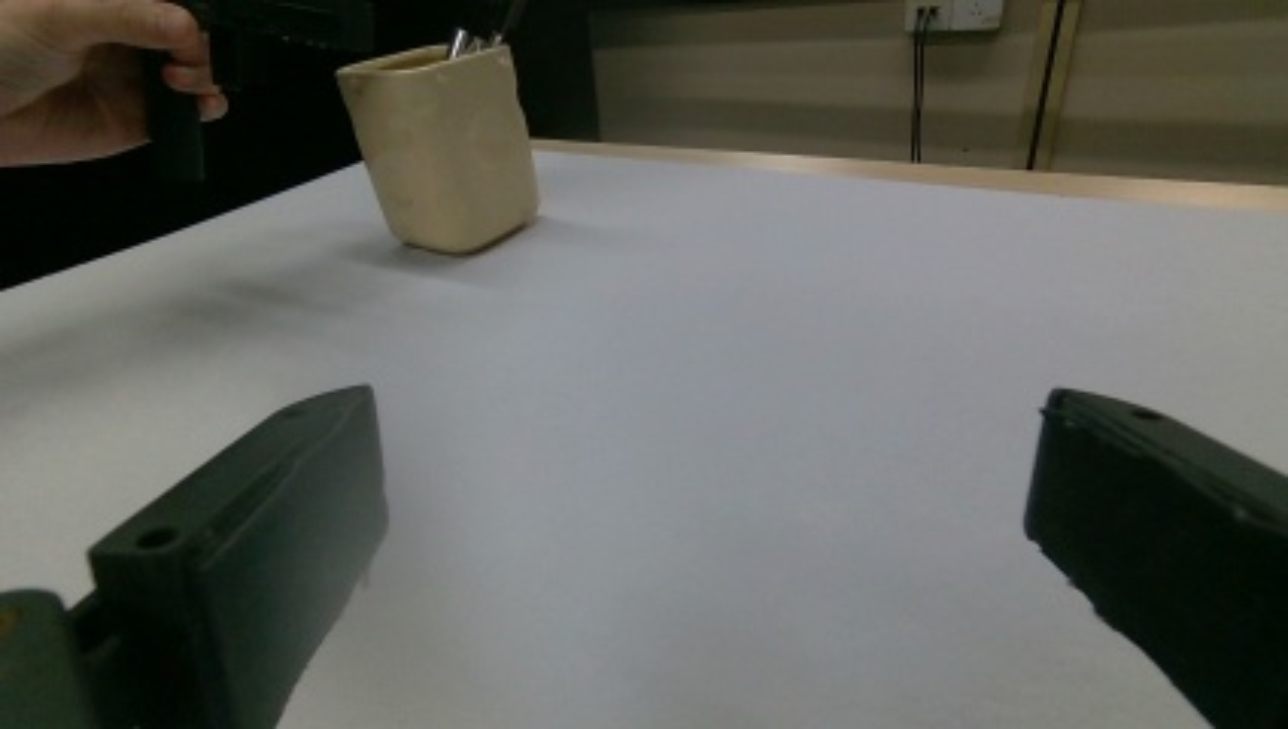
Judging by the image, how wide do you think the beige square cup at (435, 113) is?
Around 94 mm across.
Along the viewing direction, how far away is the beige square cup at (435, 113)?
Looks like 357 mm.
